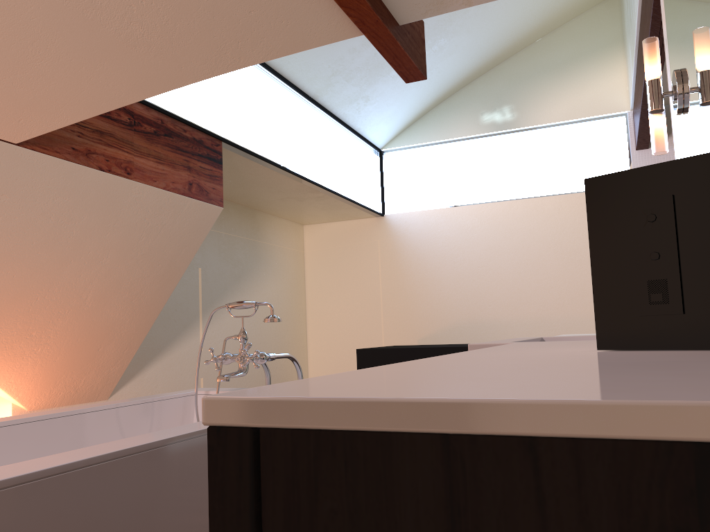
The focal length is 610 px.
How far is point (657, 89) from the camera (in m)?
1.669
